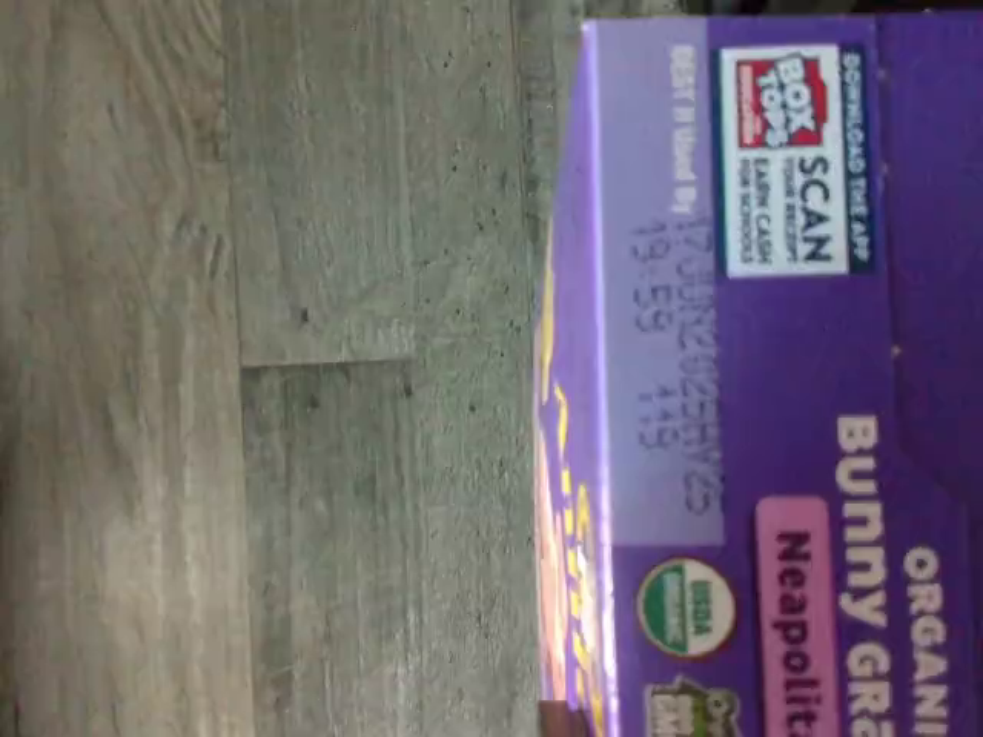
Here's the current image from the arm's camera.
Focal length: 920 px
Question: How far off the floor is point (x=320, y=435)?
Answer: 0.000 m

